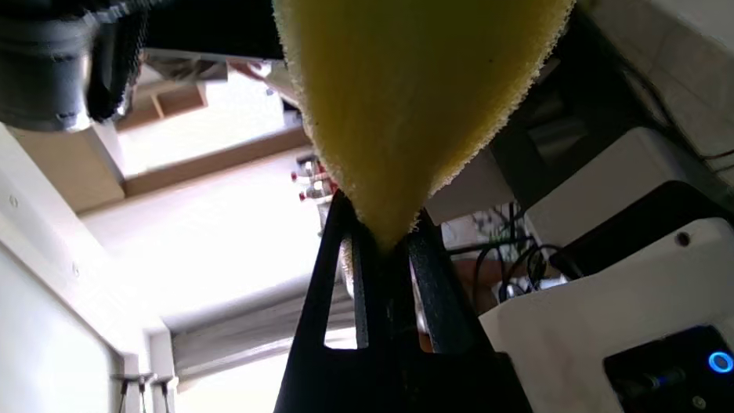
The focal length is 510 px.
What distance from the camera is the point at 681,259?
13.05 inches

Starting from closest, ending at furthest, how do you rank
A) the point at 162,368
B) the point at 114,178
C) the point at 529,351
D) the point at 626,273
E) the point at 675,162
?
the point at 529,351
the point at 626,273
the point at 675,162
the point at 114,178
the point at 162,368

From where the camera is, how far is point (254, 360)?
14.185ft

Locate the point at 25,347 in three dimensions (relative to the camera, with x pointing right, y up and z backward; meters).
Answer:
(-1.937, -0.799, -2.678)

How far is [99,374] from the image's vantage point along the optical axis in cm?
340.3

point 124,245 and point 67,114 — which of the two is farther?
point 124,245

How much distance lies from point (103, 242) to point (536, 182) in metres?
3.82

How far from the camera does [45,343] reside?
2887mm

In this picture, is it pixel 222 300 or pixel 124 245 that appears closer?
pixel 124 245

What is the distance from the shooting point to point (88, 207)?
346.5 cm

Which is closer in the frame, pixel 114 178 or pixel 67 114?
pixel 67 114

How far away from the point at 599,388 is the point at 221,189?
366.3cm

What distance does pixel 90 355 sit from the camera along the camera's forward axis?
3.37 m

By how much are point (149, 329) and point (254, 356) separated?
96.4cm

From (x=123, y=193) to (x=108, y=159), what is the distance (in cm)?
28.4

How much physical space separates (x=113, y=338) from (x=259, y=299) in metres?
1.31

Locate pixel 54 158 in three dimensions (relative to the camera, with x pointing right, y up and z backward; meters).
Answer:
(-2.049, 0.313, -3.153)

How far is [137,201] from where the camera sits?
352.3cm

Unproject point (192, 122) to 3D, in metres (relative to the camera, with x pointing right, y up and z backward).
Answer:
(-1.432, 0.680, -4.046)

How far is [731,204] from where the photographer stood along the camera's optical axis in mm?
389

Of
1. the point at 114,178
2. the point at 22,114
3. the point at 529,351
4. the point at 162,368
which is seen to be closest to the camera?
the point at 22,114

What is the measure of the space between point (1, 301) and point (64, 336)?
2.016ft

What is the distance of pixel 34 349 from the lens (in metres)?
2.75
